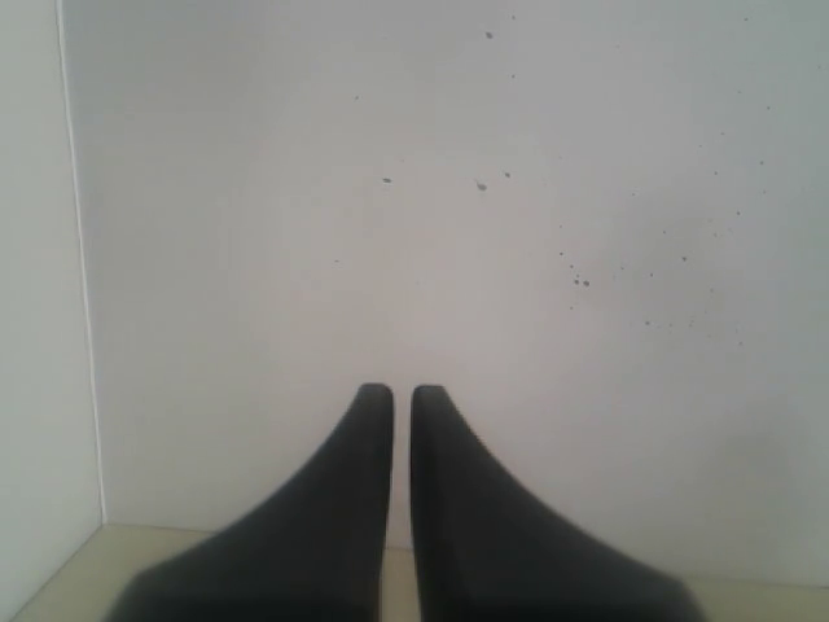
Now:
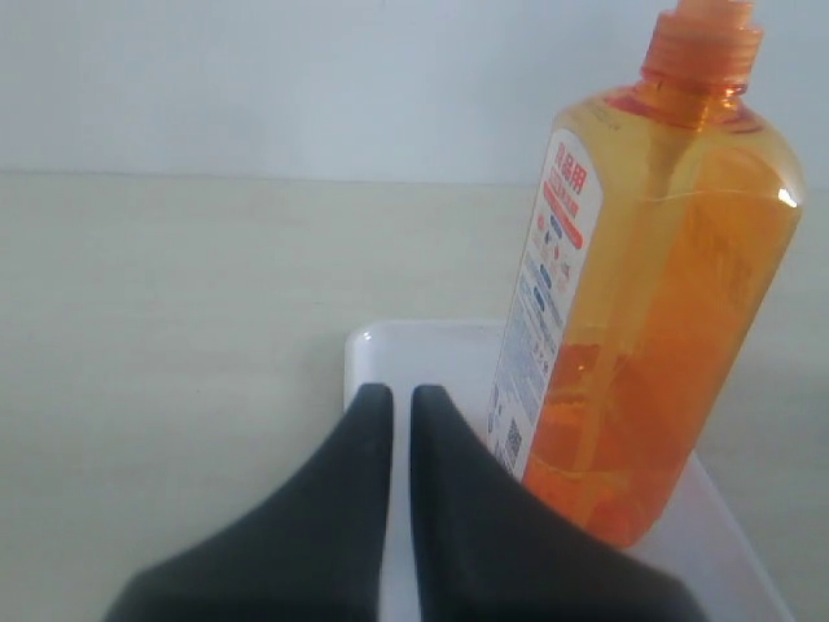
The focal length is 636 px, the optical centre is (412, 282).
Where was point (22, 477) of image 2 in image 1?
out of view
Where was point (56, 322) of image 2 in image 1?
out of view
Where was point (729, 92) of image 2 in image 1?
out of view
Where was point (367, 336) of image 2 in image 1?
out of view
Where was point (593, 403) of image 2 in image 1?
out of view
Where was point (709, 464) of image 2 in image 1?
out of view
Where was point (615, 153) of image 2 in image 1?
out of view
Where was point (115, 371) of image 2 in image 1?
out of view
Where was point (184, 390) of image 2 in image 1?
out of view
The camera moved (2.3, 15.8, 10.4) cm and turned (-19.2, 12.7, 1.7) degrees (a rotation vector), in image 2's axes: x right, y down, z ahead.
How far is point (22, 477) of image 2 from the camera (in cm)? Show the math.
Same point in image 1: out of view, so can't triangulate
Depth ~ 33.2 cm
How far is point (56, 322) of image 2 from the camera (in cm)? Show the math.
Same point in image 1: out of view, so can't triangulate
Depth ~ 44.4 cm
